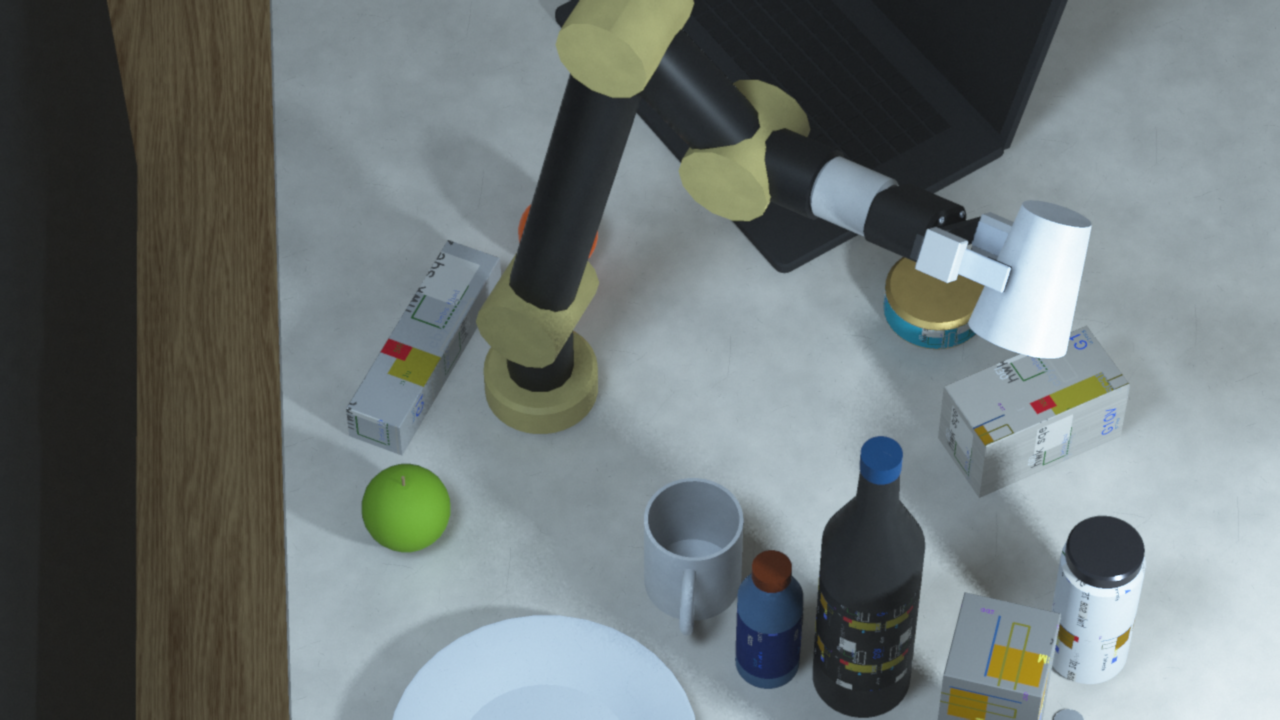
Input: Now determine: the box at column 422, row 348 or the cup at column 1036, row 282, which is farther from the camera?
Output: The box
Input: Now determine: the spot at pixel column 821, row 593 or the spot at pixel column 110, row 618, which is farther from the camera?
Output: The spot at pixel column 110, row 618
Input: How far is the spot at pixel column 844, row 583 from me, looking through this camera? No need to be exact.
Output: 2.6 metres
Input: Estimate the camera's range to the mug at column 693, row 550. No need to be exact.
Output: 2.8 metres
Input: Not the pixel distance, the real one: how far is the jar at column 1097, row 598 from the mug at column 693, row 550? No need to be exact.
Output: 0.3 metres
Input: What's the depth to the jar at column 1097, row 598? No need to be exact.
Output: 2.6 metres
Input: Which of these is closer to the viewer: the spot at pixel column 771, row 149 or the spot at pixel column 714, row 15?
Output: The spot at pixel column 771, row 149
